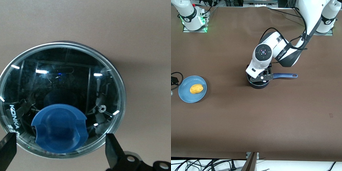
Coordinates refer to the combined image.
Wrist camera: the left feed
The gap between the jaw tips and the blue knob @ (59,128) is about 0.4 inches.
